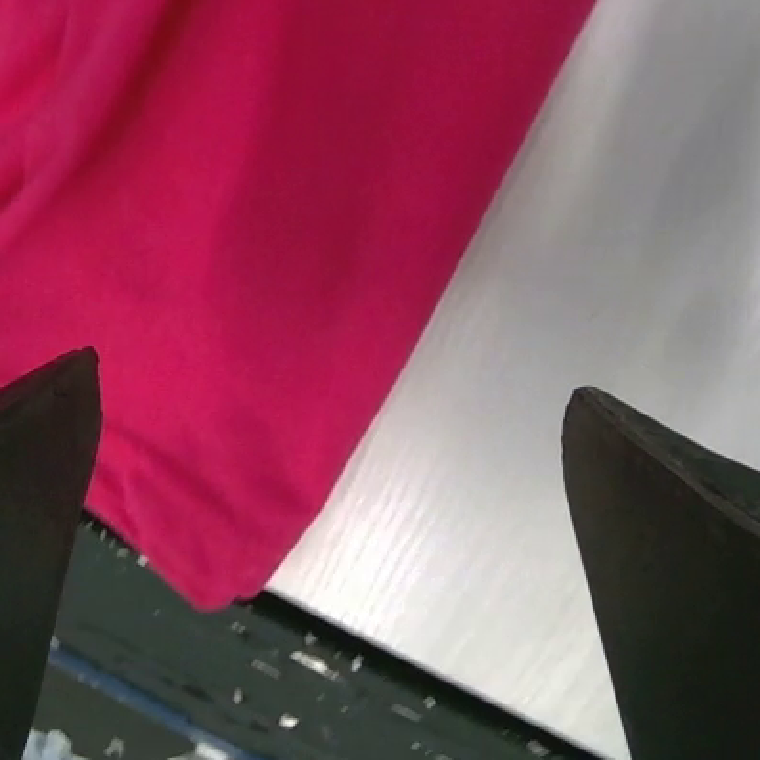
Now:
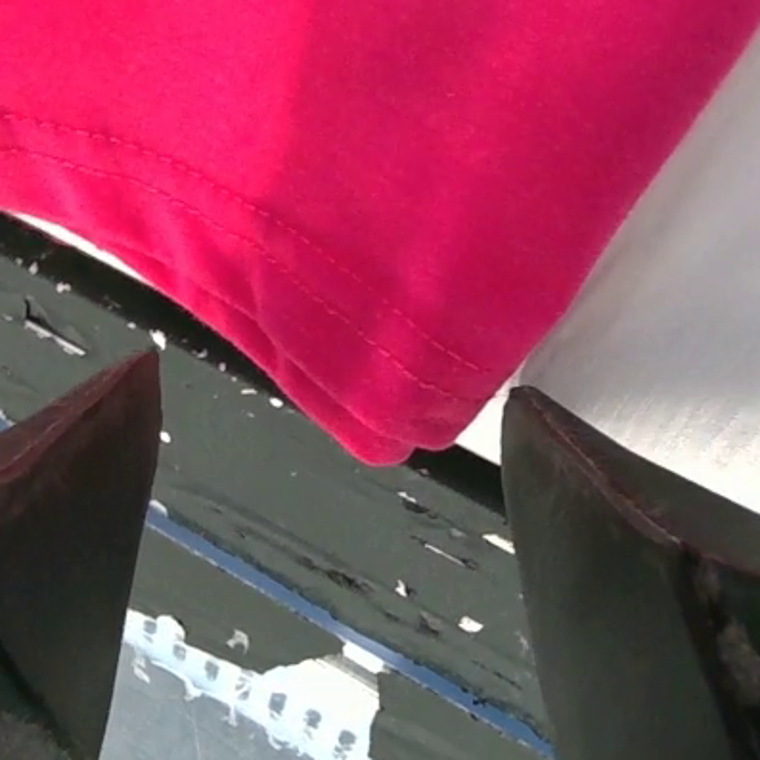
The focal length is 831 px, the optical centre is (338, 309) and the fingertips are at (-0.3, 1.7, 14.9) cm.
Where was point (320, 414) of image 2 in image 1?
[170, 576]
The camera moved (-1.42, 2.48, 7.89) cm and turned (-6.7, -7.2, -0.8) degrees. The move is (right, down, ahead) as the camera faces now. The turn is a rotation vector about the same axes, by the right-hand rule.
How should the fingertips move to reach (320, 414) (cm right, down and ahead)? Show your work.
In image 1: (170, 576)
Lens distortion: small
With the camera's turn undone = (170, 576) rotated by (6.7, 7.2, 0.8) degrees = (277, 467)
Parallax in y = 467 - 414 = 53 px
Pixels from centre = 467 - 309 = 158 px
Depth = (focal length * move down - pixels from centre * move ahead) / parallax = (831 * 2.48 - 158 * 7.89) / 53 = (2060.88 - 1246.62) / 53 = 814.26 / 53 = 15.4 cm
Right of the camera = (x - centre x) * depth / focal length = (320 - 338) * 15.4 / 831 = -0.3 cm
Down from the camera = (y - centre y) * depth / focal length = (414 - 309) * 15.4 / 831 = 1.9 cm
Offset = (right, down, depth) - fingertips = (-0.3, 1.9, 15.4) - (-0.3, 1.7, 14.9) = (0.0, 0.2, 0.5) cm
Is that point where the fingertips would close? yes
